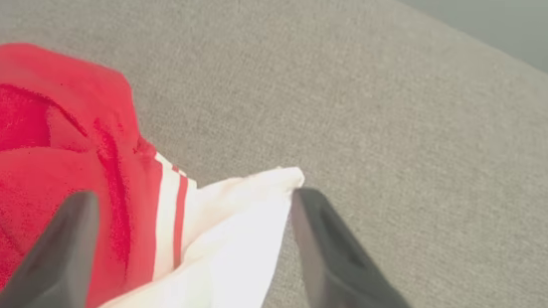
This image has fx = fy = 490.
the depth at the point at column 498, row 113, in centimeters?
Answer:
34.6 cm.
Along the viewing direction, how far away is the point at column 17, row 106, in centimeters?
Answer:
15.9 cm.
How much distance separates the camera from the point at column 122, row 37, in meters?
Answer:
0.283 m.
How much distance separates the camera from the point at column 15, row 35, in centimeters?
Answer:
26.8 cm.
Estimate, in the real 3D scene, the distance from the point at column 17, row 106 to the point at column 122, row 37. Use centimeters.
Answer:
13.5 cm.
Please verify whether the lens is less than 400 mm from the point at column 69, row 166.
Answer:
Yes.
